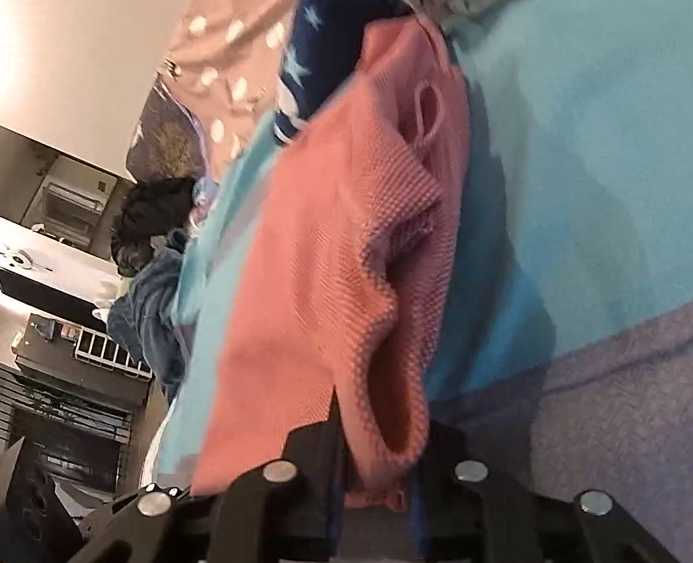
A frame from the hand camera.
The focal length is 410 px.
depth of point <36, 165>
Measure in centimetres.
309.9 cm

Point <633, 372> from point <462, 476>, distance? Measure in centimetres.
5.7 cm

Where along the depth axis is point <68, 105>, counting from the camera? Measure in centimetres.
144.4 cm

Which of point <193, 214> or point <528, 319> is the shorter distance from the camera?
point <528, 319>

